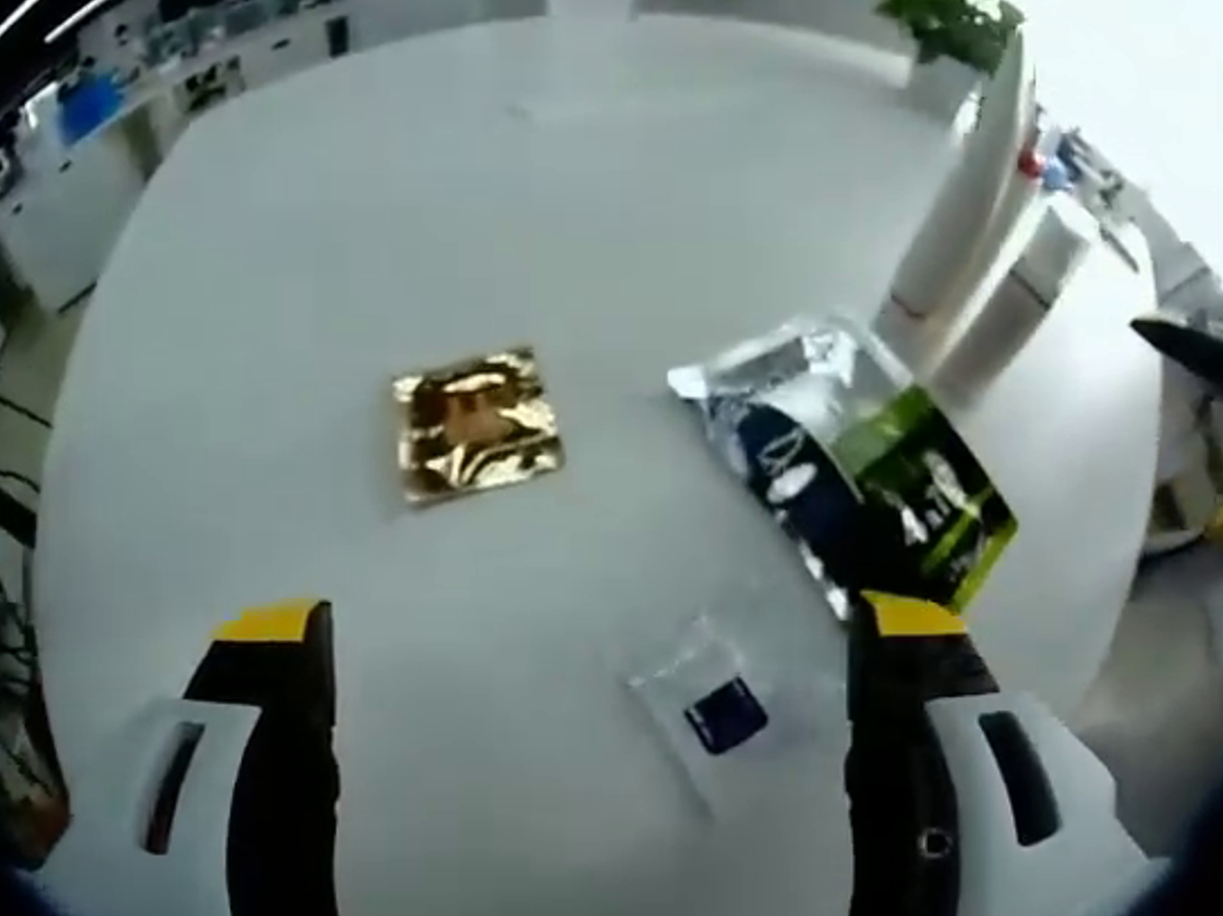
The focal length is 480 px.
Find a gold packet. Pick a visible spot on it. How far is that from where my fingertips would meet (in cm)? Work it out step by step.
Where the fingertips would meet: at (566, 584), depth ≈ 12.4 cm
Gold packet: at (477, 420), depth ≈ 19.0 cm
Forward = object depth − fingertip depth = 19.0 − 12.4 = 6.6 cm
Right of the fingertips ≈ -3.7 cm
Down from the fingertips ≈ -4.2 cm
Straight-line distance = √(forward² + right² + down²) = √(6.6² + (-3.7)² + (-4.2)²) = 8.7 cm
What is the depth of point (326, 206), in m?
0.293
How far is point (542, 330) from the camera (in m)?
0.220
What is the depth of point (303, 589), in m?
0.147
